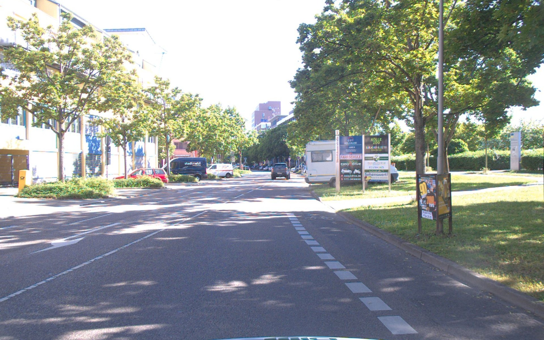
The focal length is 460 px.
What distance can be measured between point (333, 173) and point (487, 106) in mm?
18286

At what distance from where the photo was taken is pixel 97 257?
7959 millimetres

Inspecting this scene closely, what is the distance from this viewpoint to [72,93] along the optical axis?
27354mm

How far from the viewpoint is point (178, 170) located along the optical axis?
153 ft

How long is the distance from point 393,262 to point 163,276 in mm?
3682

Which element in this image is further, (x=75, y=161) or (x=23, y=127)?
(x=75, y=161)

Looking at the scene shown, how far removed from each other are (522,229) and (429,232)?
2359 millimetres

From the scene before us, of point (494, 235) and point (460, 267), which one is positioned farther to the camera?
point (494, 235)

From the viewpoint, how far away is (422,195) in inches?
383

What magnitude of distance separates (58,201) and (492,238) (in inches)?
809

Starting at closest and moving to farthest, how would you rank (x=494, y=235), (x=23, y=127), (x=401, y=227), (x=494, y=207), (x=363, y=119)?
(x=494, y=235)
(x=401, y=227)
(x=494, y=207)
(x=363, y=119)
(x=23, y=127)

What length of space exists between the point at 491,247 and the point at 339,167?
52.7 ft

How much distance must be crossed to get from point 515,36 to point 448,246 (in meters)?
3.55

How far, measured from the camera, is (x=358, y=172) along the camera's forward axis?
23660 millimetres

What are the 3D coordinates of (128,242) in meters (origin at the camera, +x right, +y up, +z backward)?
(-3.06, -1.49, -9.45)

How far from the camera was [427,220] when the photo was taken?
1155 centimetres

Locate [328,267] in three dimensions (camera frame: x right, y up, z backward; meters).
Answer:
(0.82, -1.50, -7.22)

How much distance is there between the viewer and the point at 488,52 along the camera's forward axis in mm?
11162

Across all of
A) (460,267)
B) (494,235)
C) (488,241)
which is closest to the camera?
(460,267)

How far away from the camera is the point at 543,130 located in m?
61.4

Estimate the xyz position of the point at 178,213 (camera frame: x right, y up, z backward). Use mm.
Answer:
(-3332, -1498, -15632)

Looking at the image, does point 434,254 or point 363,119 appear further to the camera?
point 363,119

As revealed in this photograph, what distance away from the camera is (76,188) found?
80.6 ft
